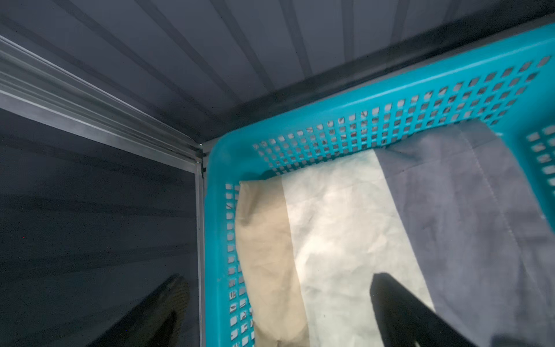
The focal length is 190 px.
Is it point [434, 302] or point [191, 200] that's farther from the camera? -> point [191, 200]
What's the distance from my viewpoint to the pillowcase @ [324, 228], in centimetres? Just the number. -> 20.8
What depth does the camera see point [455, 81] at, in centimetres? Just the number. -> 15.6
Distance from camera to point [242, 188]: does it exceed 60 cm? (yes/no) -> No.
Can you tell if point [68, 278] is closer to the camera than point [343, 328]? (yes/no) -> No.
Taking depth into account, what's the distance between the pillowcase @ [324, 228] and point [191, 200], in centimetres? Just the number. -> 28.4
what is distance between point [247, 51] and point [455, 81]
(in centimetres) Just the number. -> 20.1
